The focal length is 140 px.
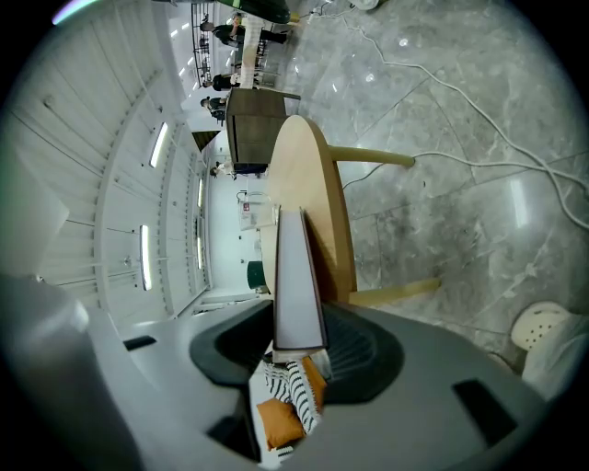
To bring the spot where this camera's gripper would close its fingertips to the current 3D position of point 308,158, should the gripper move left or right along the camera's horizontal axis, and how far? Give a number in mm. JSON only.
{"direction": "right", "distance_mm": 21}

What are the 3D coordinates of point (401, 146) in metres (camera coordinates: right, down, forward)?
(0.374, -0.305, 0.383)

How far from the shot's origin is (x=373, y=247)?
1.879ft

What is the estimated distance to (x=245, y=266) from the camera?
505.4 cm

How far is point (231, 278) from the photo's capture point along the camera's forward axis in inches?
190.05

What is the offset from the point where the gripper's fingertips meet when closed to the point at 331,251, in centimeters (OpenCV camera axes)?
(3.9, -3.5, 1.8)

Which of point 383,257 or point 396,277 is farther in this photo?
point 383,257

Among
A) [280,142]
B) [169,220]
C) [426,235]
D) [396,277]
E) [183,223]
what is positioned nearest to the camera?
[280,142]

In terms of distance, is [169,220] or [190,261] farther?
[190,261]

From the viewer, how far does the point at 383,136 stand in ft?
1.45

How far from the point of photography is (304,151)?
167 mm

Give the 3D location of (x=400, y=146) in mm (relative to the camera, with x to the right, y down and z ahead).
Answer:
(373, -306, 386)

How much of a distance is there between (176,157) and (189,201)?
156.6cm

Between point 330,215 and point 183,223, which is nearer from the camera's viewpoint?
point 330,215

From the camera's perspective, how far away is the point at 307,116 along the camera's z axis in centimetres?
102.4

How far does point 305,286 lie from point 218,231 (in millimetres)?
5546

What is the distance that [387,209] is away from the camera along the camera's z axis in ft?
1.61

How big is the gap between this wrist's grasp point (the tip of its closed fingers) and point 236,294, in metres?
5.20

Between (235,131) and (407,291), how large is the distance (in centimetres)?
159.4

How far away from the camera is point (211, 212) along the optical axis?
4745mm

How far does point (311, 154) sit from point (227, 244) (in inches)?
214.15

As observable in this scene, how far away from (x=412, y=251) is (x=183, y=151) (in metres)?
5.49

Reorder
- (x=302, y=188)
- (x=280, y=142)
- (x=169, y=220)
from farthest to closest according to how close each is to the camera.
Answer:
1. (x=169, y=220)
2. (x=280, y=142)
3. (x=302, y=188)

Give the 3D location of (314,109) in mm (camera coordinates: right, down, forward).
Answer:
(138, -997, 910)

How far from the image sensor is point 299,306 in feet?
0.31

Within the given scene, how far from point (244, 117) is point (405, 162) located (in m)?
1.25

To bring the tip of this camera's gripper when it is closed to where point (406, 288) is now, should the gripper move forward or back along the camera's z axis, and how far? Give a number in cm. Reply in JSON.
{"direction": "forward", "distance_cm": 15.5}
